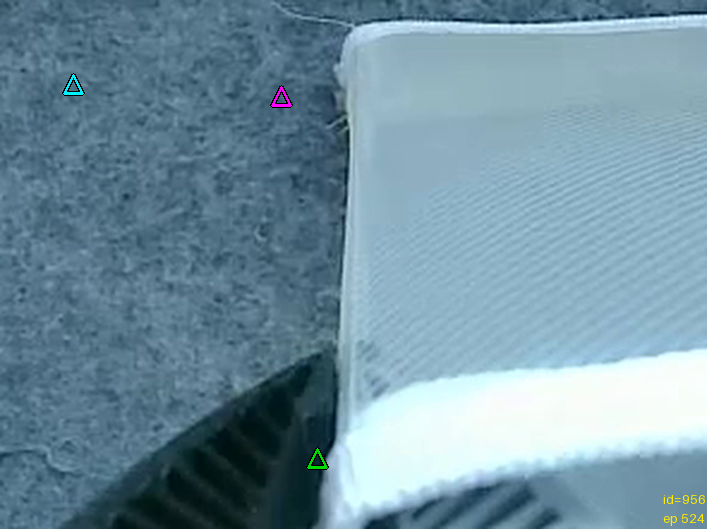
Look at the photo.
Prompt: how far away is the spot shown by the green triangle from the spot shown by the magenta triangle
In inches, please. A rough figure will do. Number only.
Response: 7

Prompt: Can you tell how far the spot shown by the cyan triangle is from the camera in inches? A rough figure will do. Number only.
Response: 12

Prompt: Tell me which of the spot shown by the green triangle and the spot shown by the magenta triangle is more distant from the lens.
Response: spot shown by the magenta triangle

